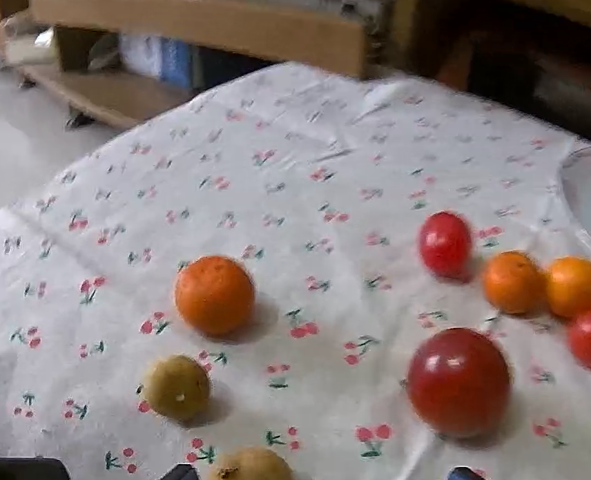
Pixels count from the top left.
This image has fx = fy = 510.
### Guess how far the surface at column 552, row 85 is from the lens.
roughly 46.9 centimetres

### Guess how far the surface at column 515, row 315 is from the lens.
roughly 23.8 centimetres

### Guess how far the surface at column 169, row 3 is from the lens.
roughly 56.5 centimetres

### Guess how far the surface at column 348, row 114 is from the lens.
roughly 40.6 centimetres

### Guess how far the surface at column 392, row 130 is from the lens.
roughly 38.6 centimetres

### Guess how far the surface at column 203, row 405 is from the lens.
roughly 19.0 centimetres

